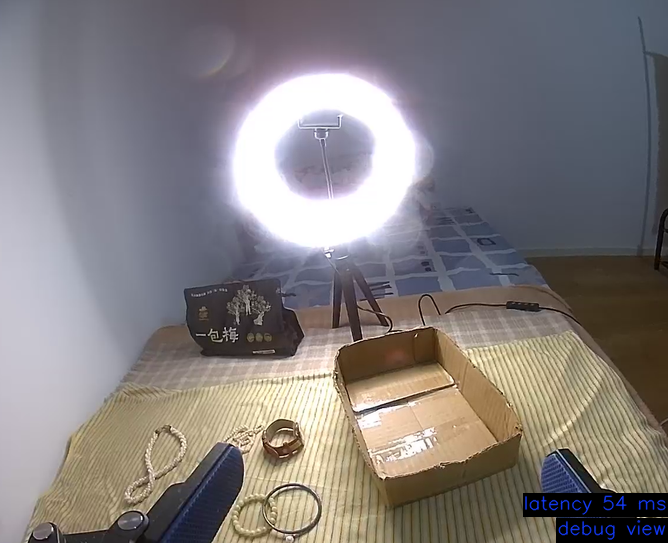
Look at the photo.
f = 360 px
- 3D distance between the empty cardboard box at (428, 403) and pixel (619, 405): 11 inches.
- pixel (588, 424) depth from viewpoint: 14 inches.
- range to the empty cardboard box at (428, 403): 18 inches.
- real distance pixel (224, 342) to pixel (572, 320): 28 inches.
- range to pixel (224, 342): 27 inches.
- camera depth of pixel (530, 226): 71 inches.
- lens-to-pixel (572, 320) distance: 24 inches.
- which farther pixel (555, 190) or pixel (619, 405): Pixel (555, 190).
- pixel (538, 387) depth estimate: 17 inches.
